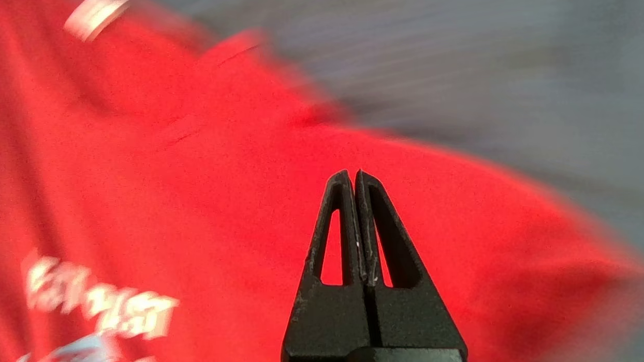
The estimated depth of the point at (336, 82) from the camera is 8.6 inches.
Comparing how far the point at (10, 316) and the point at (426, 217) are from the camera, the farther is the point at (10, 316).
The point at (105, 47) lies at roughly 9.5 inches from the camera.
The point at (21, 271) lies at roughly 9.7 inches from the camera.
Along the camera's viewing axis, the point at (67, 144) is 9.6 inches out.
The point at (43, 136) is at a depth of 9.8 inches.
